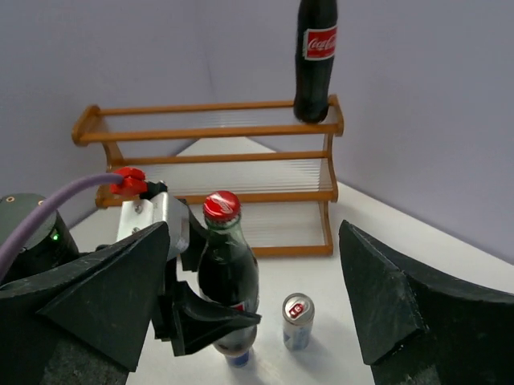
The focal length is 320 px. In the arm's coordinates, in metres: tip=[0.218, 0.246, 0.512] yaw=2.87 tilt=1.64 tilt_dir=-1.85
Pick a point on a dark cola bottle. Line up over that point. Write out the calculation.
Dark cola bottle: at (227, 268)
Spot straight below the gripper: below the picture
Offset right in the picture ≈ -0.033 m
Offset up in the picture ≈ 0.050 m
Picture right, in the arm's axes = (cos(yaw), sin(yaw)) = (cos(2.87), sin(2.87)) = (-0.963, 0.268)
Picture up, in the arm's axes = (-sin(yaw), cos(yaw)) = (-0.268, -0.963)
Move = offset right * picture right + offset up * picture up = -0.033 * (-0.963, 0.268) + 0.050 * (-0.268, -0.963) = (0.018, -0.057) m
New position = tip + move = (0.218, 0.246) + (0.018, -0.057) = (0.236, 0.189) m
Distance to move = sqrt(0.018^2 + (-0.057)^2) = 0.060 m
Lined up to begin with (within 0.02 m)? 0.060 >= 0.02, so no
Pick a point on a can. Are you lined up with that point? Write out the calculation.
Can: at (299, 306)
Spot straight below the gripper: below the picture
Offset right in the picture ≈ 0.039 m
Offset up in the picture ≈ 0.126 m
Picture right, in the arm's axes = (cos(yaw), sin(yaw)) = (cos(2.87), sin(2.87)) = (-0.963, 0.268)
Picture up, in the arm's axes = (-sin(yaw), cos(yaw)) = (-0.268, -0.963)
Move = offset right * picture right + offset up * picture up = 0.039 * (-0.963, 0.268) + 0.126 * (-0.268, -0.963) = (-0.071, -0.111) m
New position = tip + move = (0.218, 0.246) + (-0.071, -0.111) = (0.147, 0.135) m
Distance to move = sqrt((-0.071)^2 + (-0.111)^2) = 0.132 m
Lined up (within 0.02 m)? 0.132 >= 0.02, so no
